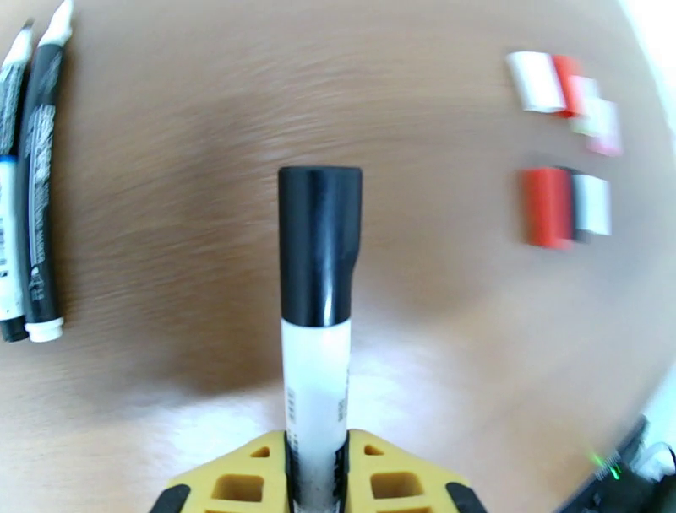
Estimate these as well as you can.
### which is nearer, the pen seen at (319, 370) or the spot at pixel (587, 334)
The pen seen at (319, 370)

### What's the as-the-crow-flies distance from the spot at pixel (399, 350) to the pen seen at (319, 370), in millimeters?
About 74 millimeters

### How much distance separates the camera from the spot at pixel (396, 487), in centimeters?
About 7.0 centimeters

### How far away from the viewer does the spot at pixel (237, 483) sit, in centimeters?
About 6.7 centimeters

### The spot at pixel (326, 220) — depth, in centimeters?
About 6.2 centimeters

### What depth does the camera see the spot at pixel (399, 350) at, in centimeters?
About 13.5 centimeters

